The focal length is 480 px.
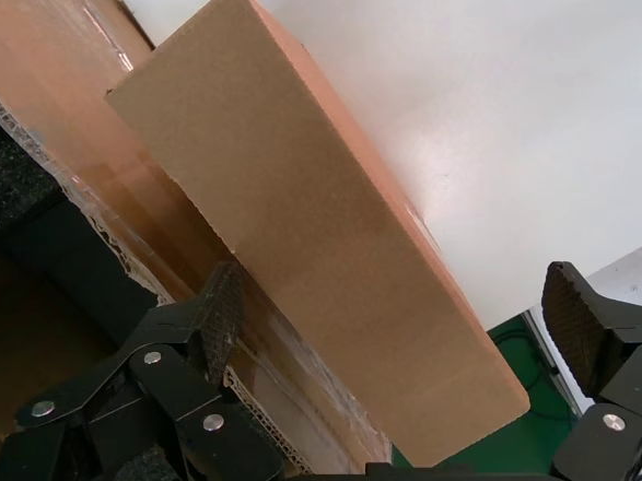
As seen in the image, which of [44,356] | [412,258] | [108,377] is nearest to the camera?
[108,377]

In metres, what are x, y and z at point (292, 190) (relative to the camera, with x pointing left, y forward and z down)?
(0.008, 0.148, -0.015)

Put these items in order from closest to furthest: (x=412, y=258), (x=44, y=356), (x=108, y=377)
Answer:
(x=108, y=377)
(x=412, y=258)
(x=44, y=356)

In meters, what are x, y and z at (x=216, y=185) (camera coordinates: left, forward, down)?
(0.032, 0.148, -0.017)

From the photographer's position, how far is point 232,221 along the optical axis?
15.3cm

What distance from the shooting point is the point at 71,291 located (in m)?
0.46

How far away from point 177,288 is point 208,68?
10.0 centimetres

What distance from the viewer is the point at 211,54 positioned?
0.436ft

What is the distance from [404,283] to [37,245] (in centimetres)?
39.2

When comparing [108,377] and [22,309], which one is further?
[22,309]

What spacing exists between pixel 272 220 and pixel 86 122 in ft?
0.35

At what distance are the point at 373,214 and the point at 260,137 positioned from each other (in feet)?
0.14

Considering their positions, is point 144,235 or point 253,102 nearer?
point 253,102

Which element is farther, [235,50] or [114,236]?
[114,236]

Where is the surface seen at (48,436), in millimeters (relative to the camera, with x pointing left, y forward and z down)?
(49, 88, 35)

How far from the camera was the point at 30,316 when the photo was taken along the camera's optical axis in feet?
1.49

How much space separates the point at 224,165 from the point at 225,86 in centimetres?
2.3

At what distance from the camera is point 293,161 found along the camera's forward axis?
14.4cm

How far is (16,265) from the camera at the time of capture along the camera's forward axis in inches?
17.45

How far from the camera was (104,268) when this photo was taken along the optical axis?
17.70 inches

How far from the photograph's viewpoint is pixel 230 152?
14.4cm

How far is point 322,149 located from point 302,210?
20 mm

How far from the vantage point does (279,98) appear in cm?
13.7
